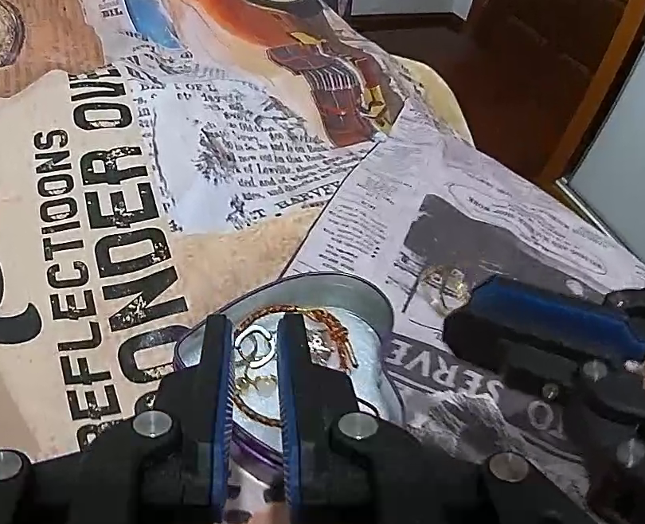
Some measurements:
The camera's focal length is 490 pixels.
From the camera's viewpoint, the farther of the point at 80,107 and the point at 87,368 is the point at 80,107.
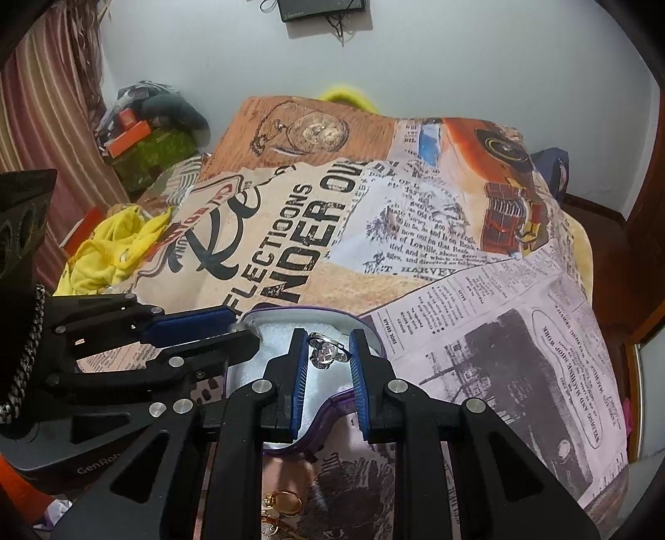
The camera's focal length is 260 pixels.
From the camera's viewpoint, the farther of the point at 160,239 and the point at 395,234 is the point at 160,239.
